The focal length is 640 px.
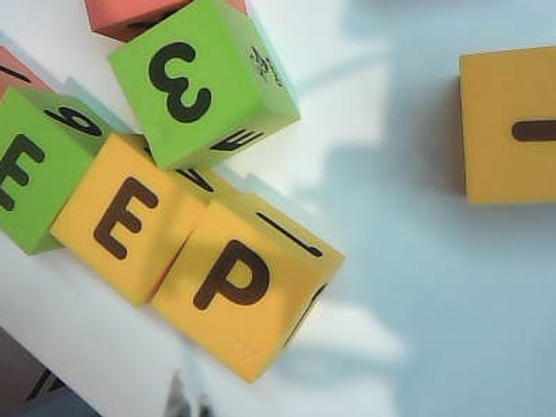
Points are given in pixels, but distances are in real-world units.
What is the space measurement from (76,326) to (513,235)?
0.678 ft

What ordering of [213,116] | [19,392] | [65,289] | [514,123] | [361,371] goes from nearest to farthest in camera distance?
1. [514,123]
2. [213,116]
3. [361,371]
4. [65,289]
5. [19,392]

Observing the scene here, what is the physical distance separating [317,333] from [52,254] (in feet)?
0.452

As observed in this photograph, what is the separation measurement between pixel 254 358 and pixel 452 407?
0.090m

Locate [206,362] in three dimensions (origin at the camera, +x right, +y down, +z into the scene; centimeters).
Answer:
(-3.3, 7.1, 30.0)

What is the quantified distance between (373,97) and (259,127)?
52 mm

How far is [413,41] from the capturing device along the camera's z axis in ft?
0.866

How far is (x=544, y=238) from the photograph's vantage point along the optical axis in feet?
0.843

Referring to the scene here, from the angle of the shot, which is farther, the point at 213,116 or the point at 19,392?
the point at 19,392

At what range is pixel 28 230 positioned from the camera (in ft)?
0.870

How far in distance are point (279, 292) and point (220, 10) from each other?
4.22 inches

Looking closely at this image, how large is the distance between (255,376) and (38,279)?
140mm

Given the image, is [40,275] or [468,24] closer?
[468,24]

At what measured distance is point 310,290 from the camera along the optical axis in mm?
234

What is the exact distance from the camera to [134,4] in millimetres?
242

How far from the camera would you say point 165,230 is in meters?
0.248

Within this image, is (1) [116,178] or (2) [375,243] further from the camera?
(2) [375,243]

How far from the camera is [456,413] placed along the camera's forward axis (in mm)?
272

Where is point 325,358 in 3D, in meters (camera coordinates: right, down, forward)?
(0.021, 0.065, 0.285)

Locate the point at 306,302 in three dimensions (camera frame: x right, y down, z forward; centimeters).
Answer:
(1.0, 3.4, 23.7)

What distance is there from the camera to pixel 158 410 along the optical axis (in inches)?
12.17

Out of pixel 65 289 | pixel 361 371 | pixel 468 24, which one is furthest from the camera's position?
pixel 65 289

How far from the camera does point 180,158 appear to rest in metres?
0.243
